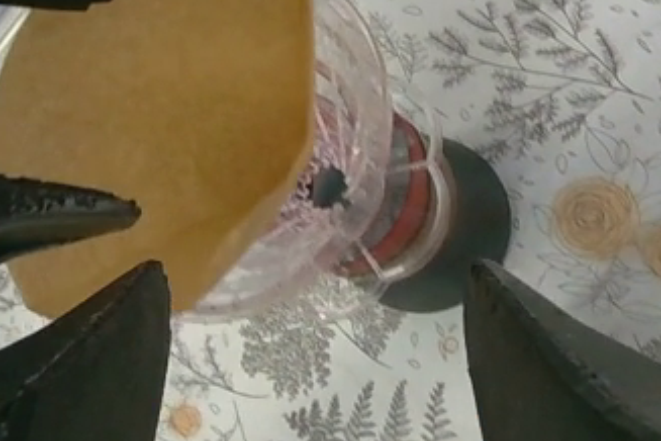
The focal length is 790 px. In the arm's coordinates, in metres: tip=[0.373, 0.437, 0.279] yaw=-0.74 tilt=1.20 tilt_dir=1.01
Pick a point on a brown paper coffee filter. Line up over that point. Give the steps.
Brown paper coffee filter: pixel (166, 100)
Spot straight below the gripper: (548, 360)
Offset right in the image ≈ -0.045 m
Offset up in the image ≈ 0.049 m
Image right, in the arm's axes = (cos(yaw), sin(yaw)) = (cos(-0.74), sin(-0.74)) = (0.738, -0.674)
Image up, in the arm's axes = (-sin(yaw), cos(yaw)) = (0.674, 0.738)
Move = offset right × image right + offset up × image up = -0.045 × (0.738, -0.674) + 0.049 × (0.674, 0.738) = (0.000, 0.066) m
New position = tip + move = (0.373, 0.437) + (0.000, 0.066) = (0.373, 0.503) m
Distance to move = √(0.000² + 0.066²) = 0.066 m
Lined up before the move (within 0.02 m)? 0.066 ≥ 0.02, so no
